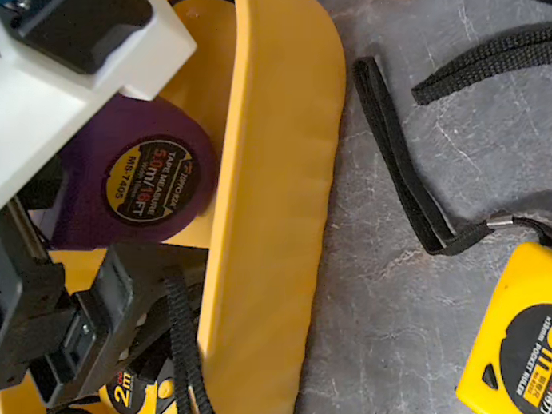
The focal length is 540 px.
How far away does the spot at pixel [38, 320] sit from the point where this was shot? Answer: 23.1 cm
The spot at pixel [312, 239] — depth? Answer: 24.2 cm
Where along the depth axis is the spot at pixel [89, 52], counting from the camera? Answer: 19.7 cm
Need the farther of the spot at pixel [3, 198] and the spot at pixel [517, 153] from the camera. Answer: the spot at pixel [3, 198]
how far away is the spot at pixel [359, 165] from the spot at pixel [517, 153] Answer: 7.5 cm
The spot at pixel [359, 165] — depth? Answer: 23.9 cm
